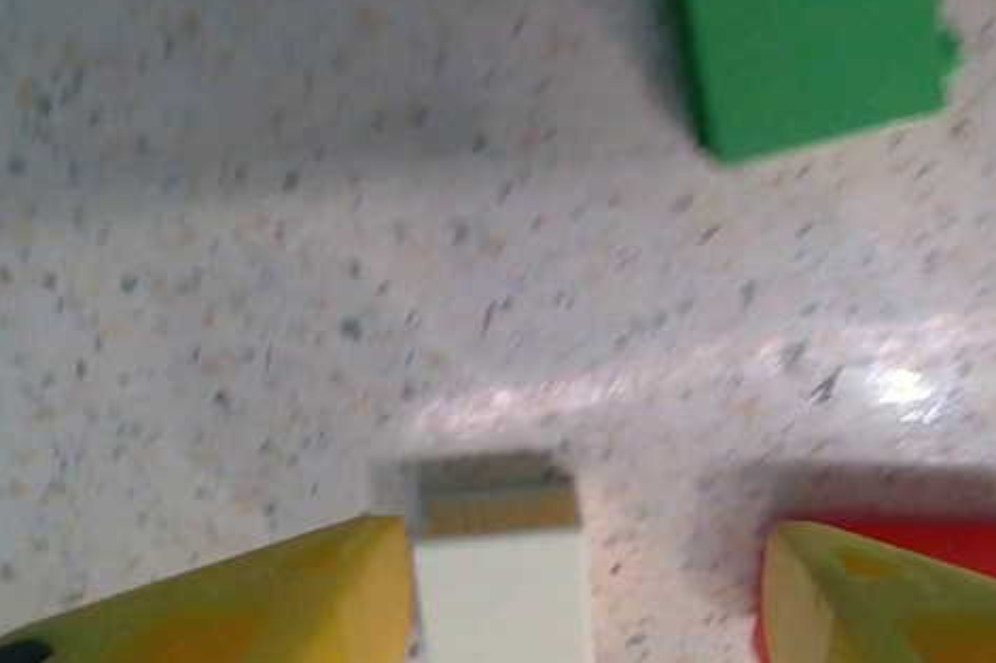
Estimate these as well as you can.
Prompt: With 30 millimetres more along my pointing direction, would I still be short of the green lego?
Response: Yes

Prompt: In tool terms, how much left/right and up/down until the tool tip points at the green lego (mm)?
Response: right 34; up 46

